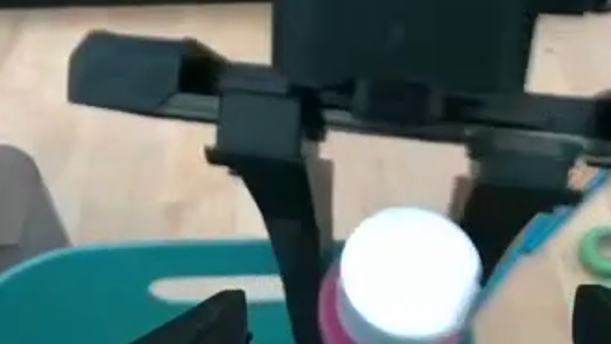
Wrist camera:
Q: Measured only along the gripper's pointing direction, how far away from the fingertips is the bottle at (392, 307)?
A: Approx. 0.6 cm.
